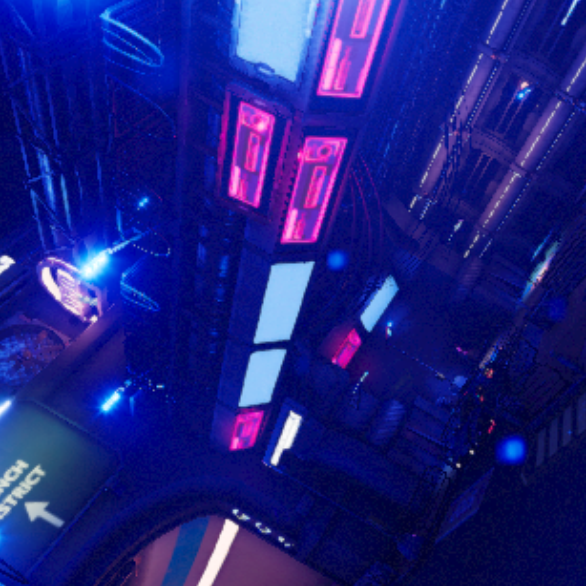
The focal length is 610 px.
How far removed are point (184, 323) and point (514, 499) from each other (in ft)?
43.8

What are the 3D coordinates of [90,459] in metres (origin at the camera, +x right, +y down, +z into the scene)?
(-8.54, 7.43, 28.60)

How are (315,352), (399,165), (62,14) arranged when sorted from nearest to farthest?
1. (62,14)
2. (315,352)
3. (399,165)

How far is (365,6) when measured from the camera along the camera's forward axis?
1266cm

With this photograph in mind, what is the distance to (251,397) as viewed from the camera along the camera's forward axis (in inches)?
1014

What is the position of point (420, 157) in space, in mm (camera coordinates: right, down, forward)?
(8237, -8394, 38151)

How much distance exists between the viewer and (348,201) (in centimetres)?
3331

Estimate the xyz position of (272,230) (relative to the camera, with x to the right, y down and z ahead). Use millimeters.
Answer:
(-413, -1685, 17600)

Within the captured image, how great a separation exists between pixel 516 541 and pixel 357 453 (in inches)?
565

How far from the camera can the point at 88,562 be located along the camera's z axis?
28.9m

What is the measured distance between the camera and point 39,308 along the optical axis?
122 ft

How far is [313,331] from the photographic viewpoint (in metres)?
22.0

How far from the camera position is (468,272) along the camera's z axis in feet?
123

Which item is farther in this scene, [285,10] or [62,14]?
[62,14]

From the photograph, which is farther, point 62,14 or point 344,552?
point 344,552

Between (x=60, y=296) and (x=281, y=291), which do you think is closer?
(x=281, y=291)

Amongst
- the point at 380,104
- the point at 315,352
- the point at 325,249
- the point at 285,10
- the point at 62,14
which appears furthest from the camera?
the point at 315,352

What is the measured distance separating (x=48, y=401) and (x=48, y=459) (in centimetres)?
318

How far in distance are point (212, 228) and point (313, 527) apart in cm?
1620

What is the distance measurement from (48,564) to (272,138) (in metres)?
20.8

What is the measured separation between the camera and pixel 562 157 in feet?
108

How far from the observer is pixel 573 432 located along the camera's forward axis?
47.7 ft

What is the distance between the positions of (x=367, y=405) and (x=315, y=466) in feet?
13.1
